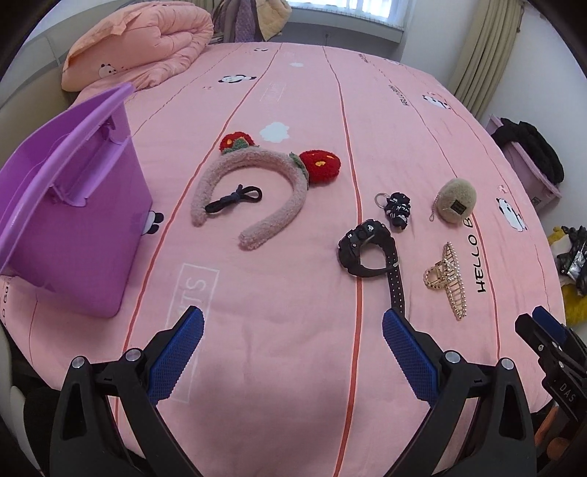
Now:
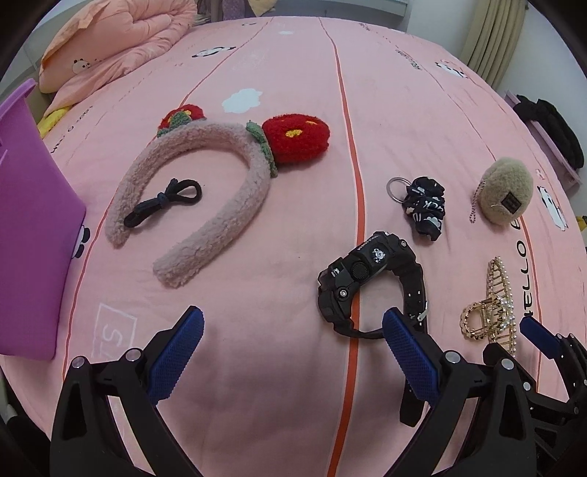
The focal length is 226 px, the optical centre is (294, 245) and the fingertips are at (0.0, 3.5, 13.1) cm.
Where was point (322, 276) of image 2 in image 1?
[341, 241]
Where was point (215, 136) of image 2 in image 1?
[266, 159]
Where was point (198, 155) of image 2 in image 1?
[251, 170]
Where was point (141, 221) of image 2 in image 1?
[220, 209]
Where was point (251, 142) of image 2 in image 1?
[295, 167]
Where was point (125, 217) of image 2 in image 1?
[206, 205]
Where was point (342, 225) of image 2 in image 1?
[349, 219]
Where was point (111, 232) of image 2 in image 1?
[198, 214]
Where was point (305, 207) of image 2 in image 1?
[327, 208]
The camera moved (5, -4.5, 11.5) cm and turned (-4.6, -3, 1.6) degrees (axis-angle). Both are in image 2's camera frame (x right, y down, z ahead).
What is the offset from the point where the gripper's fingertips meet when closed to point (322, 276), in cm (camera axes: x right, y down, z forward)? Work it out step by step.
Match in image 1: (341, 241)
Lens distortion: small
Corrected for the turn = (341, 241) rotated by (4.6, 3, -1.6) degrees = (353, 221)
Shift in y = 221 − 276 = -55 px
Pixels from centre = 221 − 245 = -24 px
Depth = (focal length × move down − pixels from centre × move ahead) / shift = (226 × (-4.5) − (-24) × 11.5) / (-55) = (-1017 − (-276)) / (-55) = -741 / (-55) = 13.5 cm
Right of the camera = (x − centre x) × depth / focal length = (322 − 294) × 13.5 / 226 = 1.7 cm
Down from the camera = (y − centre y) × depth / focal length = (276 − 245) × 13.5 / 226 = 1.9 cm
From the fingertips = (right, down, depth) − fingertips = (1.7, 1.9, 13.5) − (0.0, 3.5, 13.1) = (1.7, -1.6, 0.4) cm
Would closing now pinch that exact spot? maybe
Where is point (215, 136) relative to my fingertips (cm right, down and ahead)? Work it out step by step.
Match in image 1: (266, 159)
Lens distortion: too large to triangulate
Estimated depth ≈ 19.6 cm
Right of the camera ≈ -7.8 cm
Down from the camera ≈ -10.9 cm
From the fingertips = (right, down, depth) − fingertips = (-7.8, -10.9, 19.6) − (0.0, 3.5, 13.1) = (-7.8, -14.4, 6.5) cm
Would closing now pinch that exact spot? no
